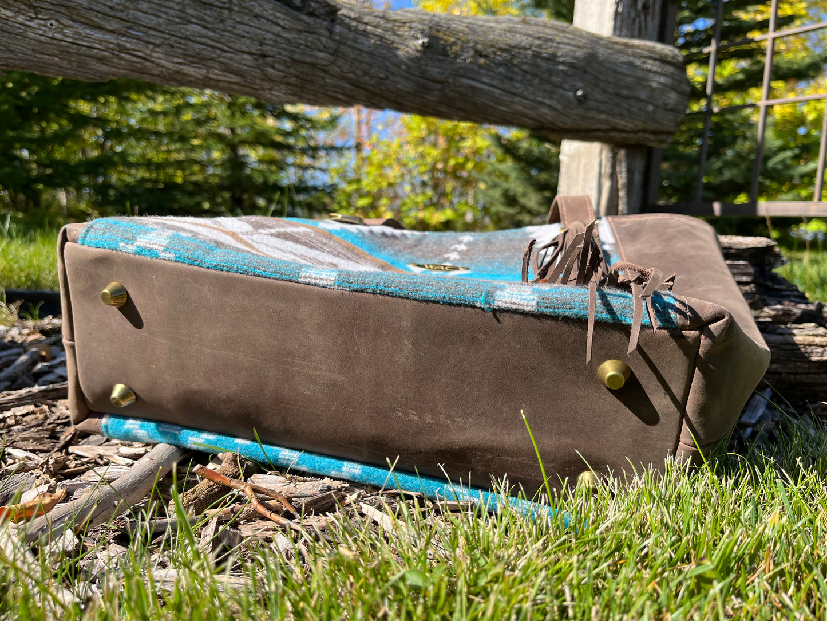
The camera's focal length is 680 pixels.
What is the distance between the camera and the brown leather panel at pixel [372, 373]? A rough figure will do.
Estimated at 40 cm.

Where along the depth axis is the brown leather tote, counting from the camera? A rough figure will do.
38 cm.

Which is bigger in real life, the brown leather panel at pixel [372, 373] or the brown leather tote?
bigger is the brown leather tote

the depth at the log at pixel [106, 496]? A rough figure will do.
The log at pixel [106, 496] sits about 37 cm away.

